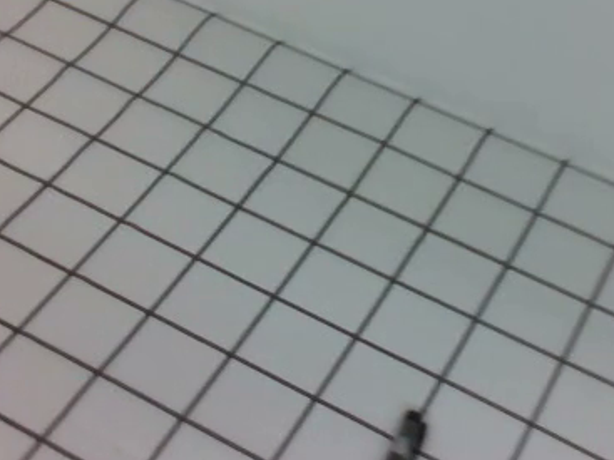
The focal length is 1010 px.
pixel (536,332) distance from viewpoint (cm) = 56.5
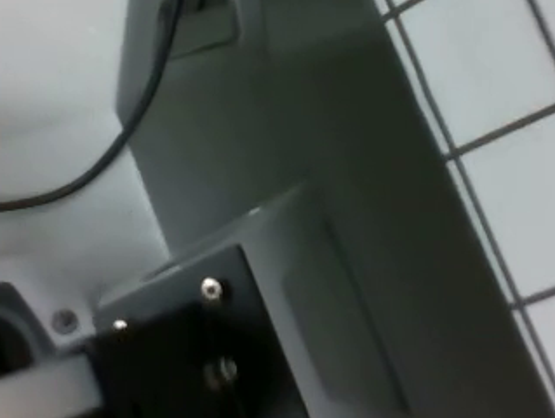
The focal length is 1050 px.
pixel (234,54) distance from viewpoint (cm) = 51.6
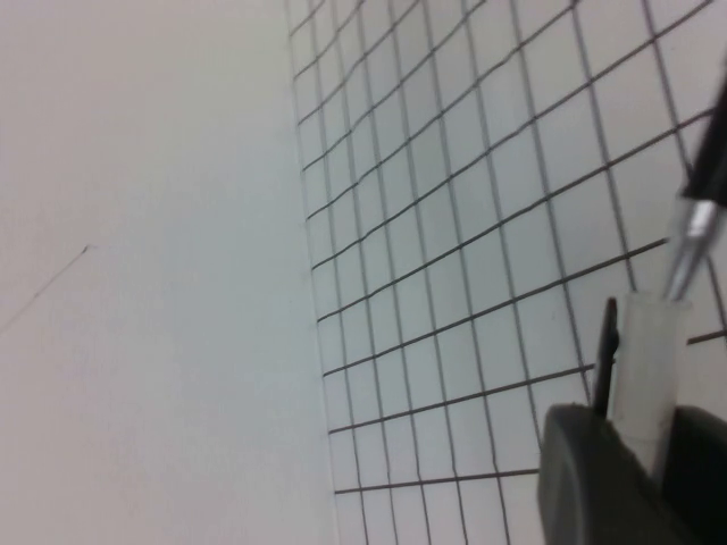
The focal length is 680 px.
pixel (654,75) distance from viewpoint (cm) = 37.3
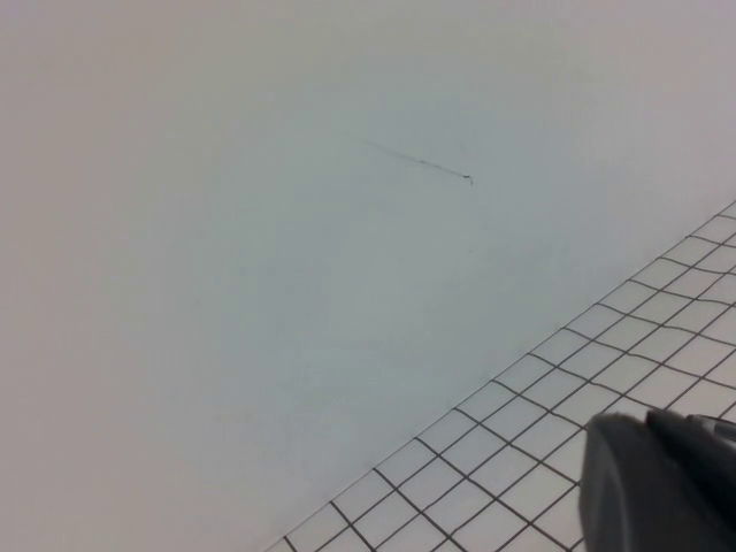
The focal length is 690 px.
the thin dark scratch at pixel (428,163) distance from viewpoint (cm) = 53.4
